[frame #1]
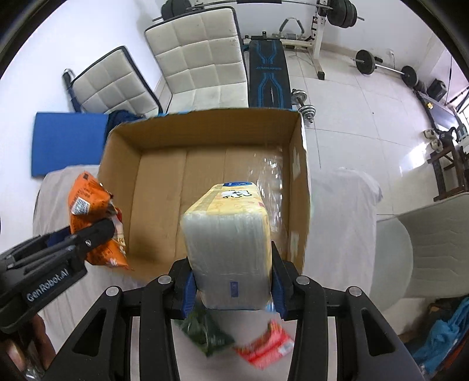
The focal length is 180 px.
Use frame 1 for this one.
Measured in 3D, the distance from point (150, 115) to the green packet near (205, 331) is 37.6 in.
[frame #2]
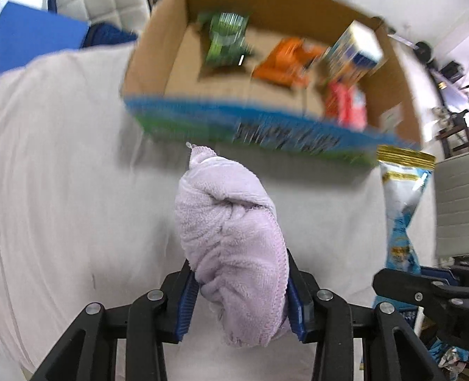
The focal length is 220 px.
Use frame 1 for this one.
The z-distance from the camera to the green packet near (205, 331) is 10.1 in.
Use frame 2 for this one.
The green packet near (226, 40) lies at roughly 9.7 in from the camera.
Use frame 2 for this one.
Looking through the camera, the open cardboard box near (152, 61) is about 8.9 in away.
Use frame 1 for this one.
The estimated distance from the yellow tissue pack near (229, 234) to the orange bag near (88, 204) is 4.8 in.
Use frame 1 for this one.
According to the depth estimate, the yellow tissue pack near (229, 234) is 3.0 in from the camera.
